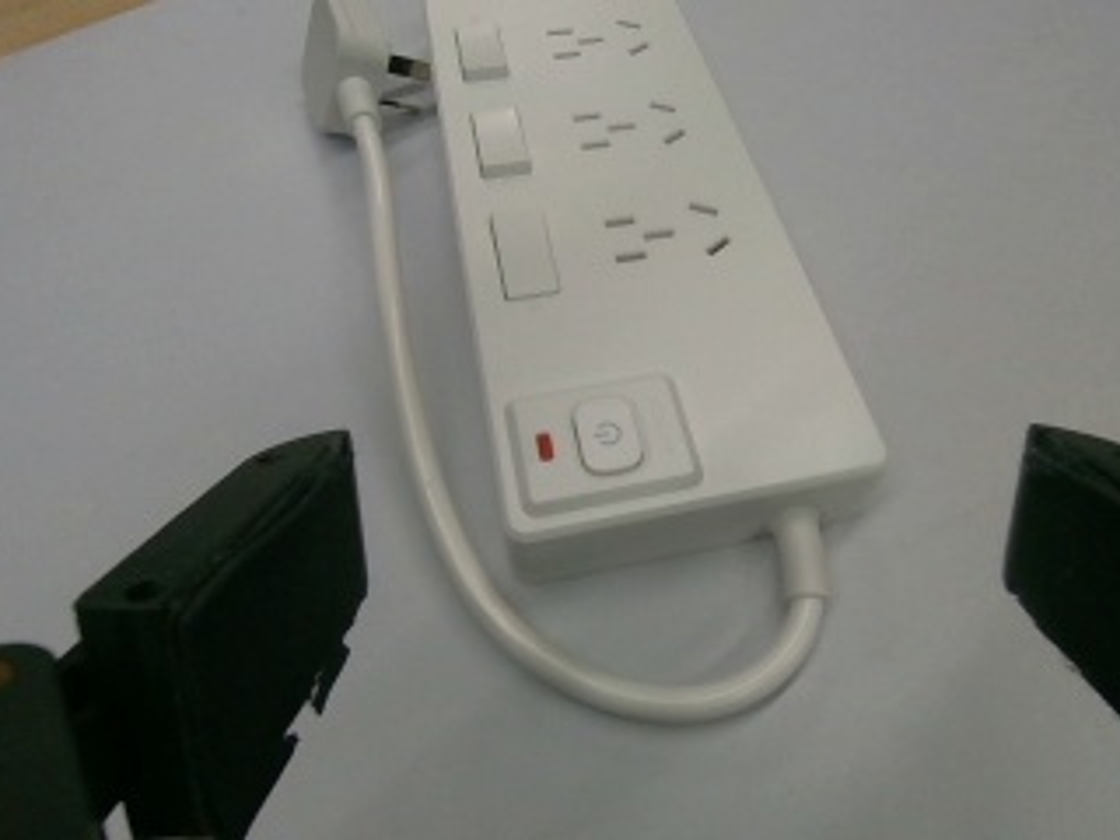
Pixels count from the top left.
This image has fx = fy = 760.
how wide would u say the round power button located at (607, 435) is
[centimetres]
Around 1.3 centimetres across.
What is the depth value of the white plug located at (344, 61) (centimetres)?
It's roughly 22.7 centimetres from the lens.
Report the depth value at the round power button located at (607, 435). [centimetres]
Maybe 16.4 centimetres.
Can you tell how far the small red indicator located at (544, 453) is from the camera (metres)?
Its depth is about 0.162 metres.
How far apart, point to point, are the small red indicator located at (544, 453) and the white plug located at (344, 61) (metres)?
0.148 metres
